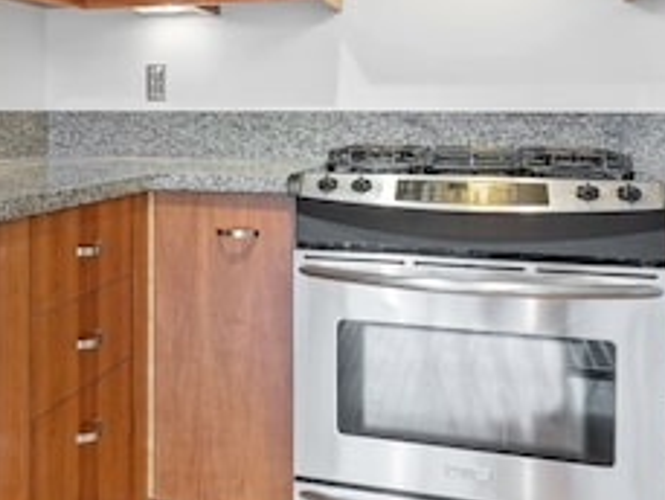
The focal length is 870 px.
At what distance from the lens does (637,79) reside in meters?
2.66

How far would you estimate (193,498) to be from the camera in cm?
234

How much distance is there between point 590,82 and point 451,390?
109 cm

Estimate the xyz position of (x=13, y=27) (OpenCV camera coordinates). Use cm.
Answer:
(-103, -71, 261)

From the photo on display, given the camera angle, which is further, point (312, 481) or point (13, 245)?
point (312, 481)

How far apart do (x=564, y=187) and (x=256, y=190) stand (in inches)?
27.2

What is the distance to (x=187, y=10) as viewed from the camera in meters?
2.69

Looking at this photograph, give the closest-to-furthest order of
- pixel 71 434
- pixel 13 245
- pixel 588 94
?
pixel 13 245 → pixel 71 434 → pixel 588 94

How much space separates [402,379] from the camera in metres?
2.16

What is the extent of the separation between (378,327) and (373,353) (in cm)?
7

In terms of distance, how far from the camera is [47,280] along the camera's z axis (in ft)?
5.66

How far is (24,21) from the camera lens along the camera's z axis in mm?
2686

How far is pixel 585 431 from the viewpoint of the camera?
6.95ft

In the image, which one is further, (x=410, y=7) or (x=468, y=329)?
(x=410, y=7)

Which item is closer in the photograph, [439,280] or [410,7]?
[439,280]

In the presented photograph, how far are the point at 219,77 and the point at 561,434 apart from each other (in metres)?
1.46

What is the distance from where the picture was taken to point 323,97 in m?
2.78

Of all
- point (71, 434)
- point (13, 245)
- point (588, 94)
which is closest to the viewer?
point (13, 245)

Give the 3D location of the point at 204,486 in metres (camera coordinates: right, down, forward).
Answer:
(-0.34, 0.60, 2.33)

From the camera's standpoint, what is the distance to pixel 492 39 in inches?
106

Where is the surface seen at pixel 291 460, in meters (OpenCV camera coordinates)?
(-0.12, 0.51, 2.28)

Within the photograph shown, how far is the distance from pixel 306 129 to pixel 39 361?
4.39 feet

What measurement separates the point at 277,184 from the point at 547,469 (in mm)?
863
